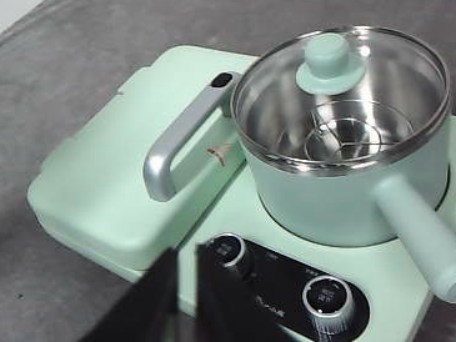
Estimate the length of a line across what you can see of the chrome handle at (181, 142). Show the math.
Physical size ≈ 13.3 cm
Edge pixels: (147, 193), (230, 73)
Size in pixels = sqrt((230 - 147)^2 + (193 - 73)^2) = 146 px
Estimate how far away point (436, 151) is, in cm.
38.5
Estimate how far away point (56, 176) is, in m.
0.533
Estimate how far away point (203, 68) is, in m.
0.593
